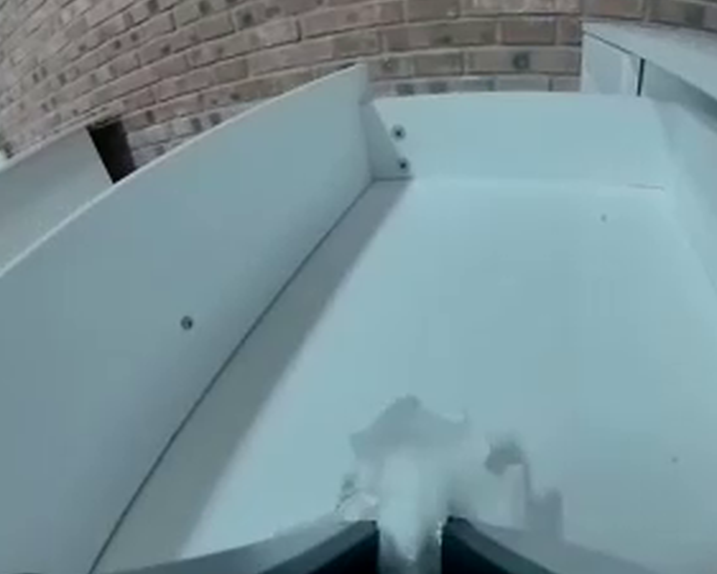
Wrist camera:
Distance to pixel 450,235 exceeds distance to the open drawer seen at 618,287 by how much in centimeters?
About 8.6cm.
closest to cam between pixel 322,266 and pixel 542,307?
Pixel 542,307 is the nearer one.
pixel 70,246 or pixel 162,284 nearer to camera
Pixel 70,246 is the nearer one.
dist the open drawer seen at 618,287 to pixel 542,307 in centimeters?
I'd say 5.3cm.
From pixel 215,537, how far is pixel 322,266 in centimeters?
About 19.5cm.
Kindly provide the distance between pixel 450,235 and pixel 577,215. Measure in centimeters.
Around 10.4cm.
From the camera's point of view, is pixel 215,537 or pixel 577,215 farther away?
Pixel 577,215, I'd say.
